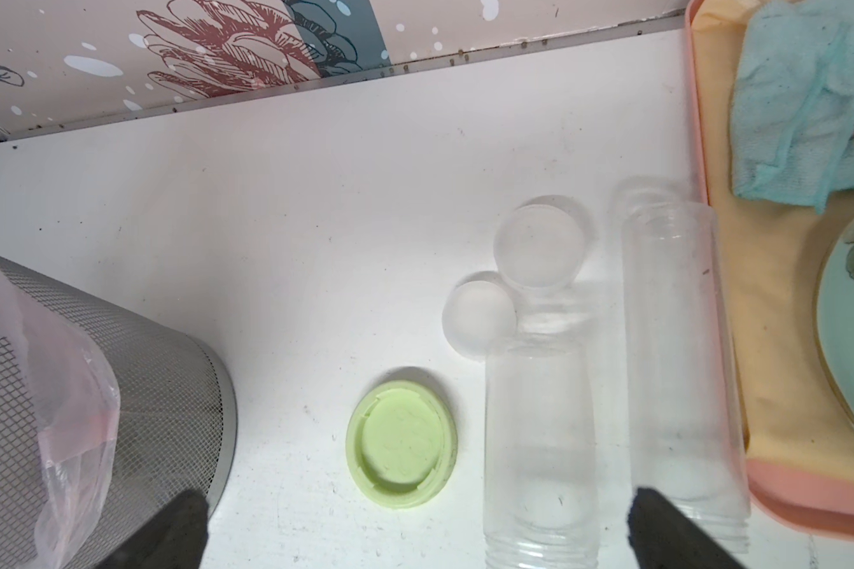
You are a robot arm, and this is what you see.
> Give the straight-line distance between the blue cloth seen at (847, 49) and the tool tip.
0.416 m
> How far forward is the green lid, measured from the fingertips along where the gripper points?
0.162 m
> the pink tray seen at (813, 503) less than 0.19 m from the end effector fingertips
(Y/N)
N
> Where does the green lid sit laterally compared with the fingertips?
Left by 0.011 m
